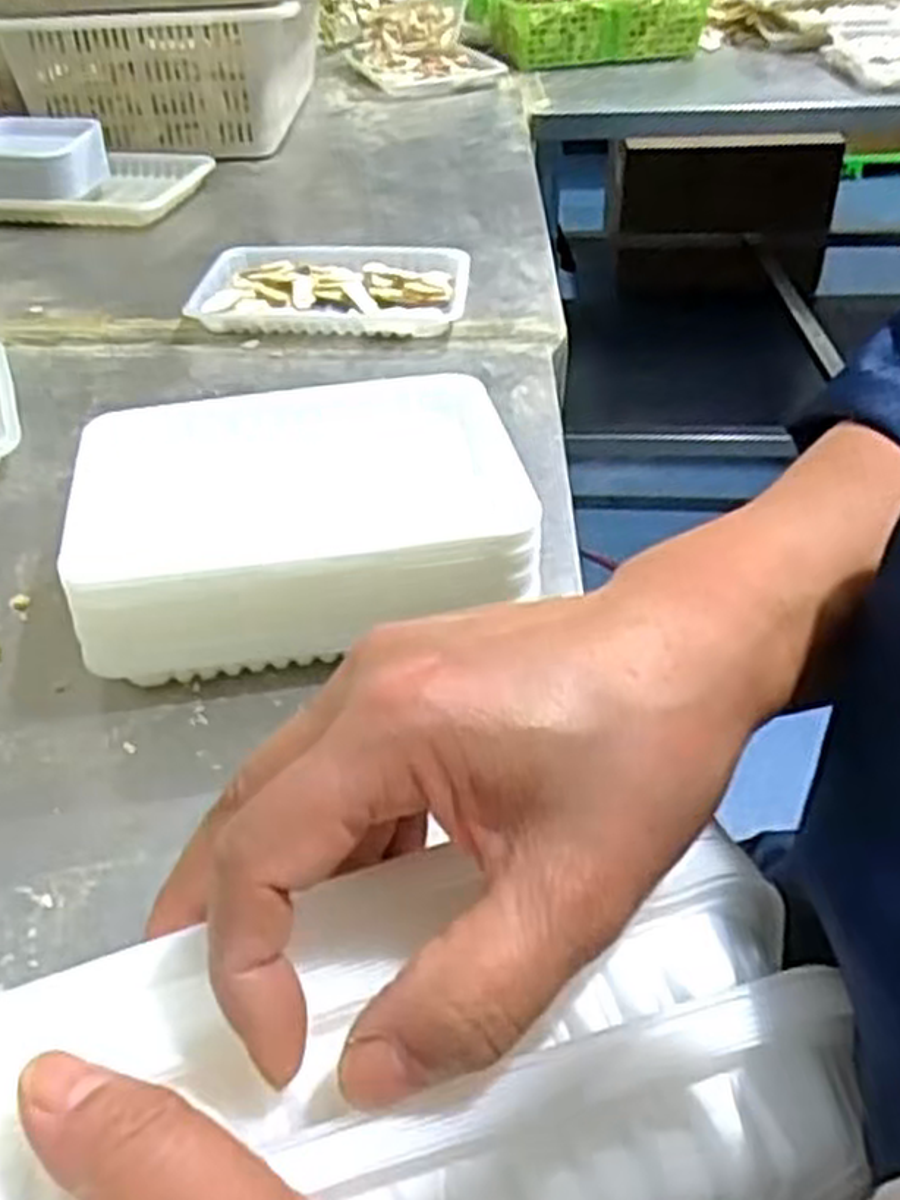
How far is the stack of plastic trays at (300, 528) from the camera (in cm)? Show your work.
Endpoints: (58, 567), (539, 498)
True size: about 26.7 cm
Size in the image = sqrt((539 - 58)^2 + (567 - 498)^2) = 486 px
Focal length: about 1050 px
Distance = focal length * true size / size in the image = 1050 * 26.7 / 486 = 57.7 cm
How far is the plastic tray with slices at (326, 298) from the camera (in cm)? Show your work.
Endpoints: (190, 294), (467, 294)
True size: about 24.9 cm
Size in the image = 467 - 190 = 277 px
Distance = focal length * true size / size in the image = 1050 * 24.9 / 277 = 94.4 cm
